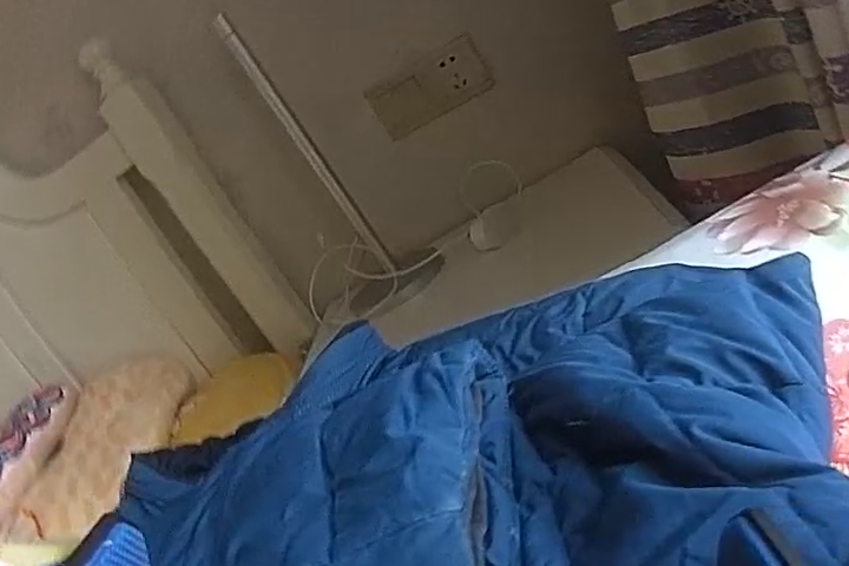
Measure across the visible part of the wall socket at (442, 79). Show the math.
Actual span ≈ 17.7 cm
Opposite edges: (378, 119), (481, 57)
Span in the image = √((481 - 378)² + (119 - 57)²) = 120 px
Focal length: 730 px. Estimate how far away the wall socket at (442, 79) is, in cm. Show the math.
Distance from the camera = focal length × actual span / span in the image = 730 × 17.7 / 120 = 107.7 cm
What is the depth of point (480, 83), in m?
1.03
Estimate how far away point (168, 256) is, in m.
1.11
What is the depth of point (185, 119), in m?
1.05
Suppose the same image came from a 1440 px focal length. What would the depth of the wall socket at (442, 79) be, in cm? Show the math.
Distance from the camera = focal length × actual span / span in the image = 1440 × 17.7 / 120 = 212.4 cm
